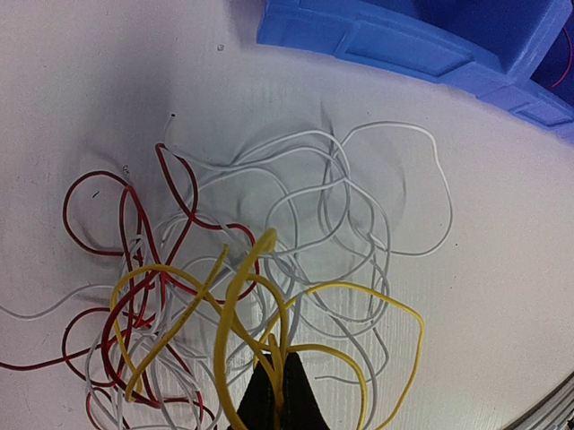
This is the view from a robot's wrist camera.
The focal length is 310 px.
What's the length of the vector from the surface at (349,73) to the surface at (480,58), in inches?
~3.2 inches

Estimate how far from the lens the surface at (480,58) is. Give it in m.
~0.128 meters

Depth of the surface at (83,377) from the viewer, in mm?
~126 millimeters

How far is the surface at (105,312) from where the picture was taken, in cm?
~13.2 centimeters

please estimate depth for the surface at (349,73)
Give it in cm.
~17.1 centimeters

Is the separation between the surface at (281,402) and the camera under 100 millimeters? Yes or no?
yes

